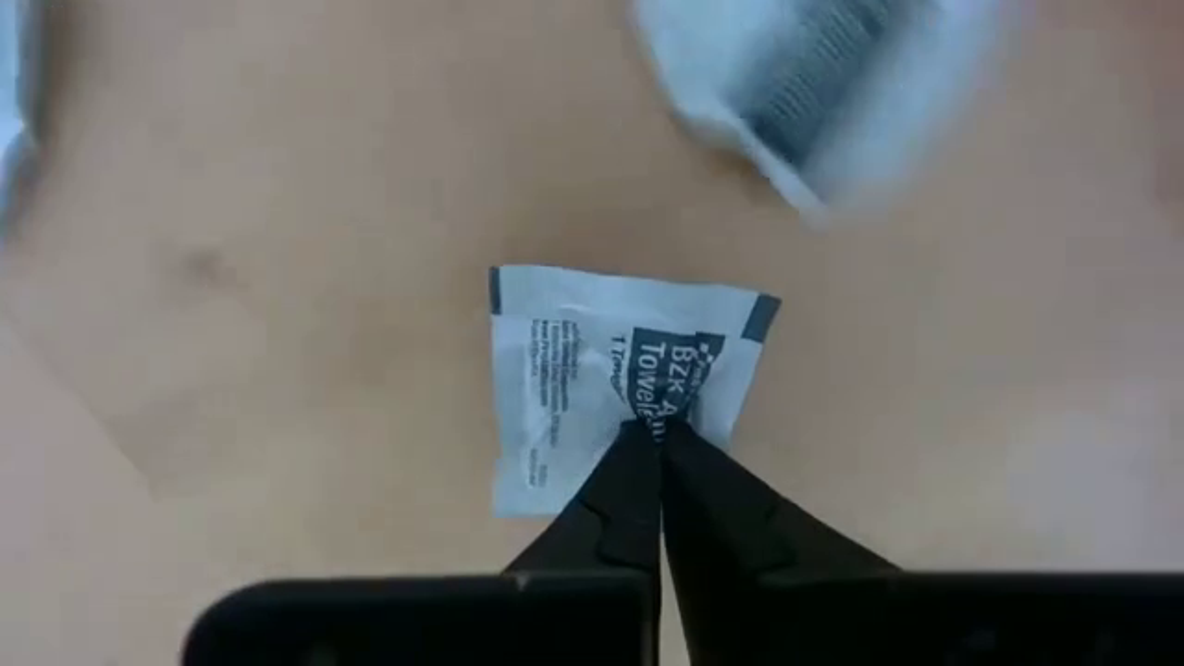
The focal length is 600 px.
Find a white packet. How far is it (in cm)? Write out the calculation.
Position in the image: (618, 348)
Endpoints: (494, 391), (746, 391)
Apparent span = 746 − 494 = 252 px
Real span ≈ 4.7 cm
Depth = focal length × real span ÷ apparent span = 600 × 4.7 ÷ 252 = 11.2 cm
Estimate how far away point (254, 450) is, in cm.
11.4
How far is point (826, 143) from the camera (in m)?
0.102
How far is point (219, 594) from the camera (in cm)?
12.3
